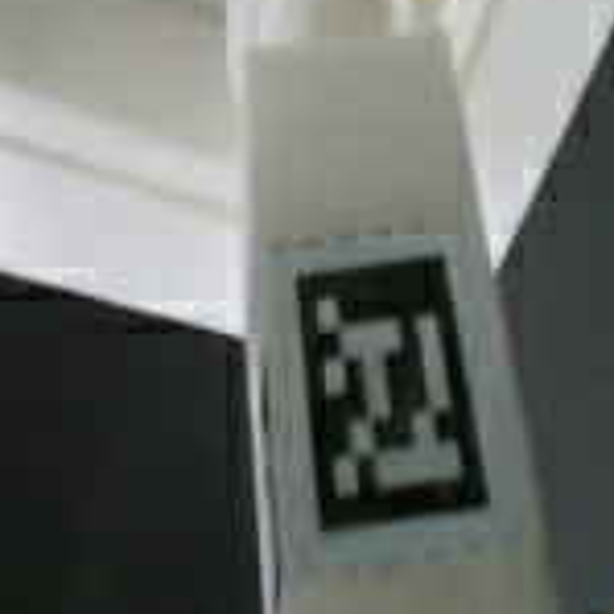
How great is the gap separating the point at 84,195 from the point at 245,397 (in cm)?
8.9

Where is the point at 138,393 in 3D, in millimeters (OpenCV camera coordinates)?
(-53, 15, 202)

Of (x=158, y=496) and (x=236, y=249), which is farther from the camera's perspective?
(x=158, y=496)

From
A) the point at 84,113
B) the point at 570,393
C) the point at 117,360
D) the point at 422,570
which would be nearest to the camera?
the point at 422,570

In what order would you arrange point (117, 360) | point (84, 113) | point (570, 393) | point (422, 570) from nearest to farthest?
point (422, 570), point (84, 113), point (117, 360), point (570, 393)

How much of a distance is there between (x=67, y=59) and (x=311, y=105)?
5.5 centimetres

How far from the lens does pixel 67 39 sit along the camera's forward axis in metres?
0.125

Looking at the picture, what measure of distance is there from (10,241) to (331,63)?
0.074 metres

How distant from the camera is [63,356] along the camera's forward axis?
192 millimetres

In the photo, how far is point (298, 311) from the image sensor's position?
0.279 feet

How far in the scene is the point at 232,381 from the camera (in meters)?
0.203

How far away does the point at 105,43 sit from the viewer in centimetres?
12.8

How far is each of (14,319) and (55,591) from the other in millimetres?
95

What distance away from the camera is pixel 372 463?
0.261 ft

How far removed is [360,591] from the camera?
0.075m

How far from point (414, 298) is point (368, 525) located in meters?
0.019

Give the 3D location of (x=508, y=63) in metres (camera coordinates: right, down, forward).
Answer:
(0.037, -0.025, 0.122)

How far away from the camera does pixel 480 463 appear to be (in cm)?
8.1

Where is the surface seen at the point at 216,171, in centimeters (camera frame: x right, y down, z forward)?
(-1.8, -1.5, 12.7)

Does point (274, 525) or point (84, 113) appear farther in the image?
point (84, 113)

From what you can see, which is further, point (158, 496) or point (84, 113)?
point (158, 496)

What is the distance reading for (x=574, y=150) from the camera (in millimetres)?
171
